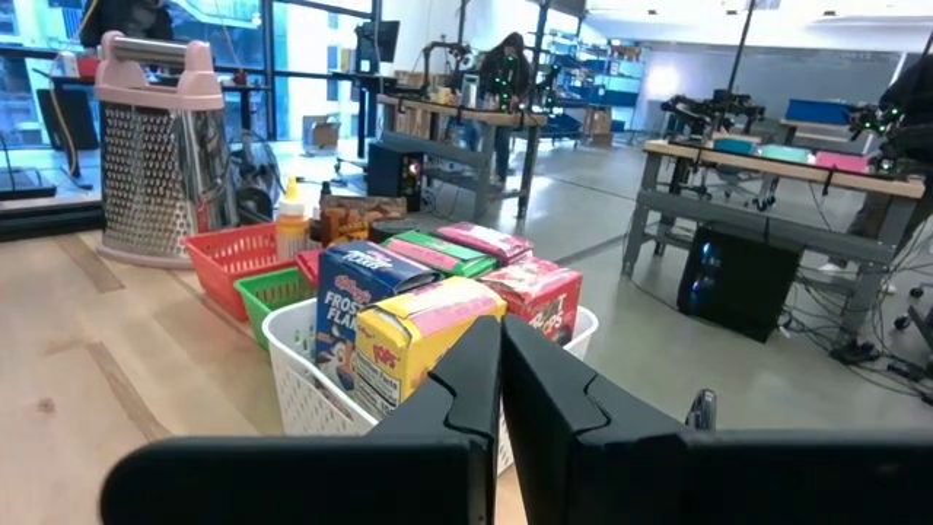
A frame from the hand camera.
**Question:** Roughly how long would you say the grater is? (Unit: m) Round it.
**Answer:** Approximately 0.25m.

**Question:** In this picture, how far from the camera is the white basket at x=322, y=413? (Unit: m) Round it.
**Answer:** Approximately 0.25m.

